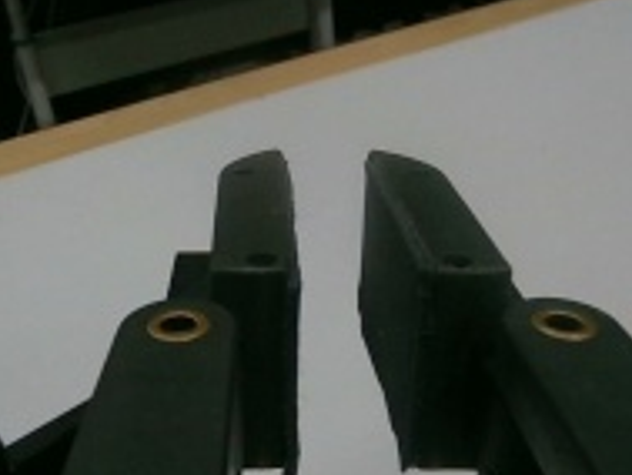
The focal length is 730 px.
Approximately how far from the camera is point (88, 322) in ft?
0.914

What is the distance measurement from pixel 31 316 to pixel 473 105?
0.274 metres

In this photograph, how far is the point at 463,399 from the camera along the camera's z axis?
0.285 feet

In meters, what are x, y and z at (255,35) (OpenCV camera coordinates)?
(-0.169, -0.556, 2.003)

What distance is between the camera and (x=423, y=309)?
83mm

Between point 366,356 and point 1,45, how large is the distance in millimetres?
1880

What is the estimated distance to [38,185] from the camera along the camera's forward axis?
382 mm

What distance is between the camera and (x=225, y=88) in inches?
21.55

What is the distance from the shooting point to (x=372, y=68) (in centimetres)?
49.3

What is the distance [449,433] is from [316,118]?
1.159 feet

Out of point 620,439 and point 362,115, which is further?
point 362,115

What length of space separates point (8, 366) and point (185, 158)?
0.170 meters

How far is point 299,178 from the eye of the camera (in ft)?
1.208

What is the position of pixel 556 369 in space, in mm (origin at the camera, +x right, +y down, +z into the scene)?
(23, 13, 70)

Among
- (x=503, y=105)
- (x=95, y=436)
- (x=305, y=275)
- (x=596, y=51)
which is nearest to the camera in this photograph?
(x=95, y=436)

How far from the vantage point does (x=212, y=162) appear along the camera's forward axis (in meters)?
0.390

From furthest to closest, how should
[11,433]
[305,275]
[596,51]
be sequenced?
[596,51], [305,275], [11,433]

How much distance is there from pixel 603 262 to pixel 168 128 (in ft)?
0.841

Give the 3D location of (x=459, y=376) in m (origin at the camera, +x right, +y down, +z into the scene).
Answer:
(0.017, 0.016, 0.086)

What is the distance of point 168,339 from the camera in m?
0.073

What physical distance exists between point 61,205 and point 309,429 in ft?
0.652

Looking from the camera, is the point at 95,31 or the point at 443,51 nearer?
the point at 443,51

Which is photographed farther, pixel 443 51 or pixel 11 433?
pixel 443 51
